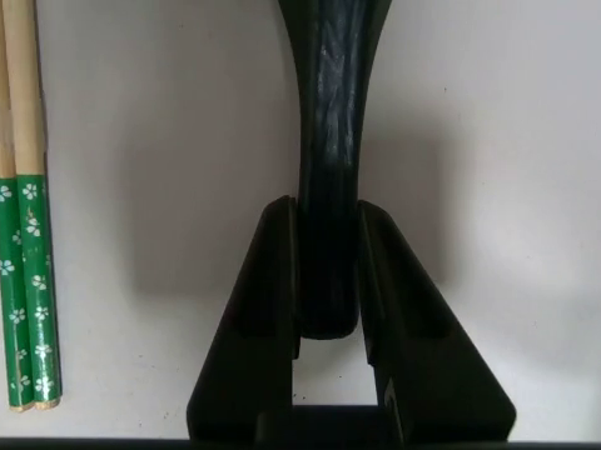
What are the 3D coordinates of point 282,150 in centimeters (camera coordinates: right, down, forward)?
(-0.6, -2.4, 13.3)

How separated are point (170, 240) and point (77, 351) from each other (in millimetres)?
53

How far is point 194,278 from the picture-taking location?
143 mm

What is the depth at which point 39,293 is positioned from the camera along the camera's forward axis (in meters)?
0.130

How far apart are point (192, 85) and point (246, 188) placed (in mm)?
37

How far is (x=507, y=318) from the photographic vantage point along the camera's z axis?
0.151 m

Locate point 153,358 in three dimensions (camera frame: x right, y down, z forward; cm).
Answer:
(-5.4, 4.9, 14.9)

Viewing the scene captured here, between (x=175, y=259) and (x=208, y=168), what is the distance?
3.4 centimetres

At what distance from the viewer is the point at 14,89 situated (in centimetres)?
12.0

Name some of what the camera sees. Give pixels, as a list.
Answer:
- black spoon (327,113)

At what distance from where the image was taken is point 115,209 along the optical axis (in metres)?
0.136

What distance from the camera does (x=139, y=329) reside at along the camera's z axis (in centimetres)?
14.6

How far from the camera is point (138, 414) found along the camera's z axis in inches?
6.00

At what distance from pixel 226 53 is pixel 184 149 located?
0.033 metres

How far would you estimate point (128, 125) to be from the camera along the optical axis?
0.131 m
